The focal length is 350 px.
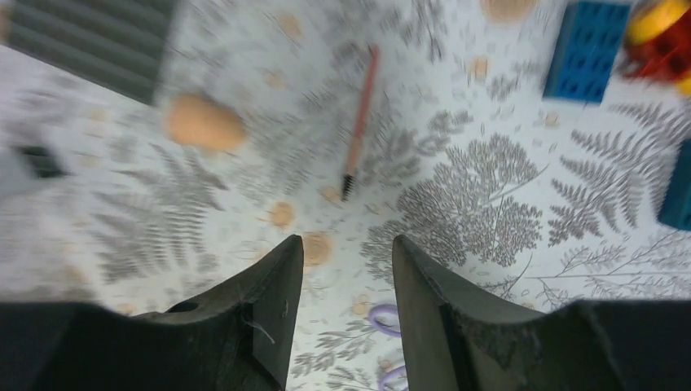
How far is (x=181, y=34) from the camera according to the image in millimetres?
267

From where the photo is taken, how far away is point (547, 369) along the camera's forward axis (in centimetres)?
3.9

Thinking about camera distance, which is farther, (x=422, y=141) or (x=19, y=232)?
(x=19, y=232)

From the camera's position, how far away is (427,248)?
29.0 centimetres

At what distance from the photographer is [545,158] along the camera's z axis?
10.42 inches

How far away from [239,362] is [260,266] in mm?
41

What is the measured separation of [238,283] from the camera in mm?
92

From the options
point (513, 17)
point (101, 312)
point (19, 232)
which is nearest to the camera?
point (101, 312)

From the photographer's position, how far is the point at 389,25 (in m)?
0.253

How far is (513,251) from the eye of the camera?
28.4 cm

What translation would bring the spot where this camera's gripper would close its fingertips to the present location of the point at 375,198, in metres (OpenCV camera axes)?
(0.022, -0.019, 0.134)

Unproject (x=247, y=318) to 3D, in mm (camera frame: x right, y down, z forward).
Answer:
(-20, 24, 70)

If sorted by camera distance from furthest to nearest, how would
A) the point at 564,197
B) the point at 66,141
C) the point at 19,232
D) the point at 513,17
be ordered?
the point at 19,232
the point at 66,141
the point at 564,197
the point at 513,17

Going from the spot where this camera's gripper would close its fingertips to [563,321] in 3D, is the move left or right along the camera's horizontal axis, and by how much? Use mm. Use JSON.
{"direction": "right", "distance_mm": 23}

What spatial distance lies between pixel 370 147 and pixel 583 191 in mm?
167

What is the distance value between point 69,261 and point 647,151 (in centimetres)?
49.2

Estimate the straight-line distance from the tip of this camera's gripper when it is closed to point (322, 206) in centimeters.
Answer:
14.2

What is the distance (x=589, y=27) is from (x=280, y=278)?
0.831ft

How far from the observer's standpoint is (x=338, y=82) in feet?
0.869

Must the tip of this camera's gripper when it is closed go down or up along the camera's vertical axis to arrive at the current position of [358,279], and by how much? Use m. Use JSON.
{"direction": "down", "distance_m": 0.050}

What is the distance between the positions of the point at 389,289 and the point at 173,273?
19.5 cm

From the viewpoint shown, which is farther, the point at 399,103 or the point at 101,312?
the point at 399,103

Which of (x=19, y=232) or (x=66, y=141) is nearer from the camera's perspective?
(x=66, y=141)

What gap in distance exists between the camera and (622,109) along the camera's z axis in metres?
0.252

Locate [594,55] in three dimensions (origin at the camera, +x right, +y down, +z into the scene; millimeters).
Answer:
(161, -94, 229)

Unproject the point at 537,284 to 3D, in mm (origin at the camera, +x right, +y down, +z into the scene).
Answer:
(155, 70, 289)

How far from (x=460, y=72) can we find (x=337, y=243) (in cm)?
16.3
